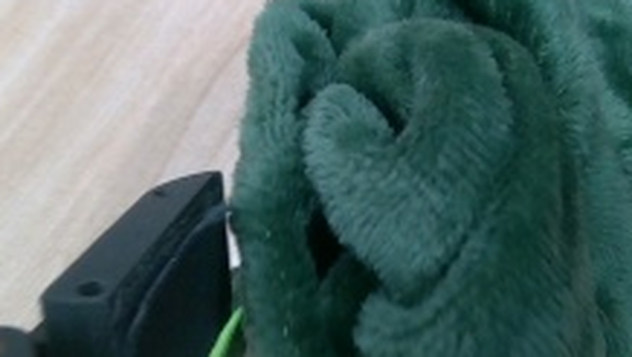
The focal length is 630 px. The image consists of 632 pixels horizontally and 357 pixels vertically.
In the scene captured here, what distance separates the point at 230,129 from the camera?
19.8cm

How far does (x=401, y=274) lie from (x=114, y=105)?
156 mm

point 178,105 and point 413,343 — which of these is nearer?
point 413,343

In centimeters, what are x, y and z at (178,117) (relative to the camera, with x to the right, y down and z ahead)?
(-4.2, -1.9, 20.1)

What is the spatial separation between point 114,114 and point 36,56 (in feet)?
0.113

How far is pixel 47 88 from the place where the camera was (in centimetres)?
21.0

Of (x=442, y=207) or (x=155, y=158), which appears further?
(x=155, y=158)

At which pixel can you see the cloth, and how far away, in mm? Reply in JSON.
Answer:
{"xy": [465, 230], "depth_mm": 71}

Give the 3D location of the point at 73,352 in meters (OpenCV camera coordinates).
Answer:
(-0.025, 0.018, 0.069)

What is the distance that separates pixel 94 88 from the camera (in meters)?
0.208

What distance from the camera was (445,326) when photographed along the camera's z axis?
0.226 feet

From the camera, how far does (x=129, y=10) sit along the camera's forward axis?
21.3cm

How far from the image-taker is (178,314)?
0.262 feet

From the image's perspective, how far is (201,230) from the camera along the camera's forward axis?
0.087 m

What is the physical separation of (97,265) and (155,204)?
1.6cm

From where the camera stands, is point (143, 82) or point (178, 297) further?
point (143, 82)

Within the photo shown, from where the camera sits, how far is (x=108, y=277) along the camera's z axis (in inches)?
2.80

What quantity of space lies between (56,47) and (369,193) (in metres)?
0.171
